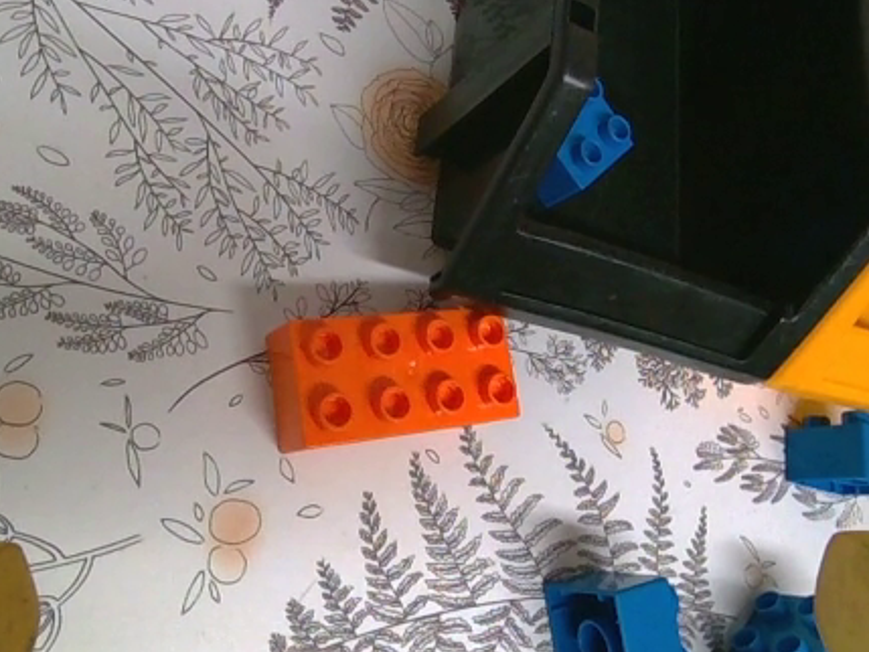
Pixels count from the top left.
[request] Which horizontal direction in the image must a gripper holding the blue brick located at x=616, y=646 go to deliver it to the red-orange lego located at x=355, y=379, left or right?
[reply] Left.
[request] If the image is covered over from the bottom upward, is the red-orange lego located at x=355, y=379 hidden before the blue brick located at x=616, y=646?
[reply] No.
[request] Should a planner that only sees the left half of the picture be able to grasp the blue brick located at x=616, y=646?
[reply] No.
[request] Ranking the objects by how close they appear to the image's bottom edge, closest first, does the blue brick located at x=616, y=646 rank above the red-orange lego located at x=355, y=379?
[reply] Yes.
